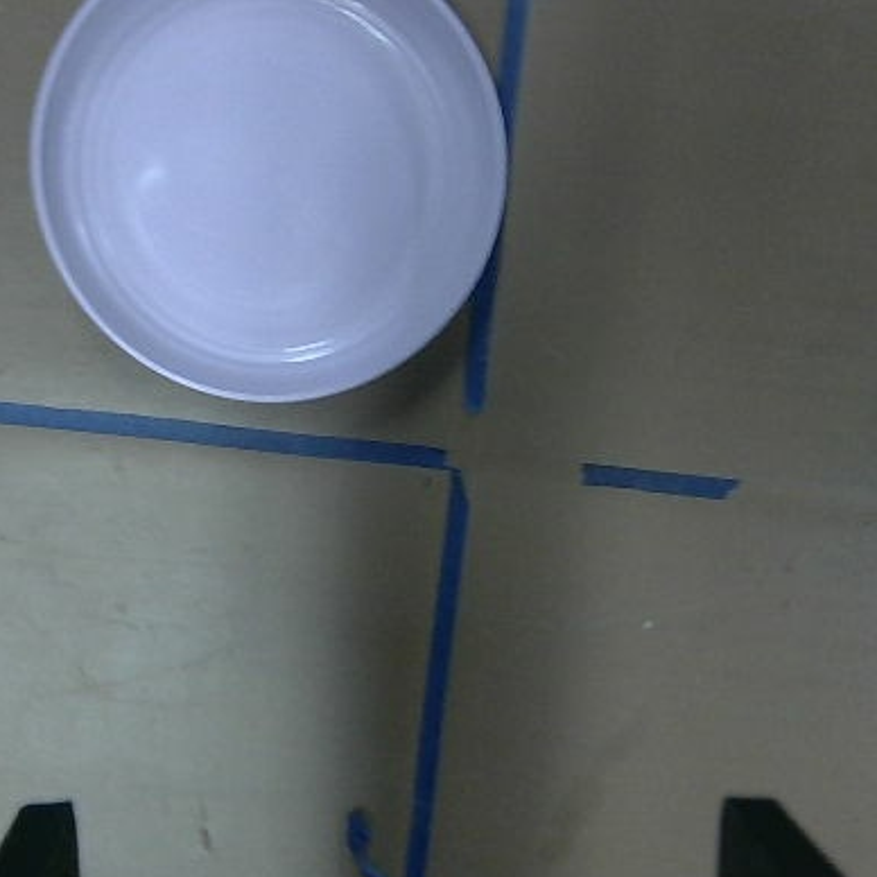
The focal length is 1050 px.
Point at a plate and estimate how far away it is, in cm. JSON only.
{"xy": [267, 143], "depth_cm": 46.3}
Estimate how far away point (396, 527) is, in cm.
49.2
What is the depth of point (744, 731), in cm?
51.0
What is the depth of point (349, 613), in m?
0.50
